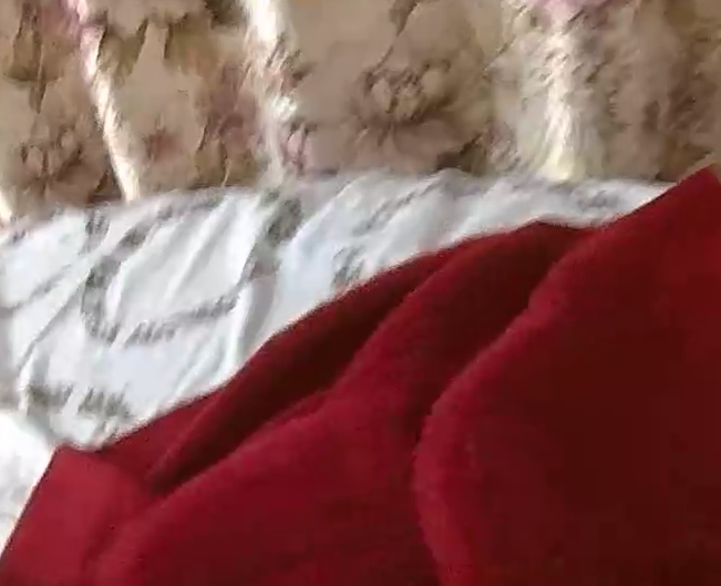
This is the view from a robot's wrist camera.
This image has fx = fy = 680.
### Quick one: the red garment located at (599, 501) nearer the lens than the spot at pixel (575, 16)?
Yes

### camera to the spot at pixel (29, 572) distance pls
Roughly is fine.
220 millimetres

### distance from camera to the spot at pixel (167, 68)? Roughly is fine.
676 millimetres

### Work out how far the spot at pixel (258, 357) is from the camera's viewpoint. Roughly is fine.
285 millimetres

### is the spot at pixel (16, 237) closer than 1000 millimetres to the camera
Yes

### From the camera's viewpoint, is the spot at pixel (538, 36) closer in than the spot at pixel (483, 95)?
Yes

